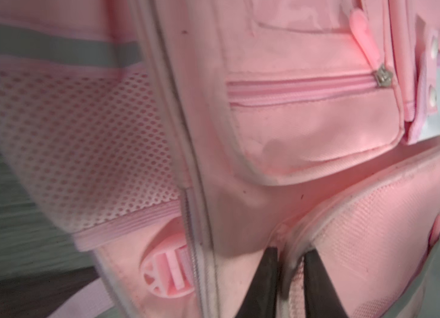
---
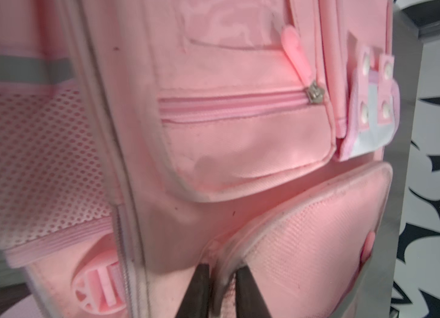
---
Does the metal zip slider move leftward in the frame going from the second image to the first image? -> no
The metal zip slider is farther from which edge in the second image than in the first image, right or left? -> right
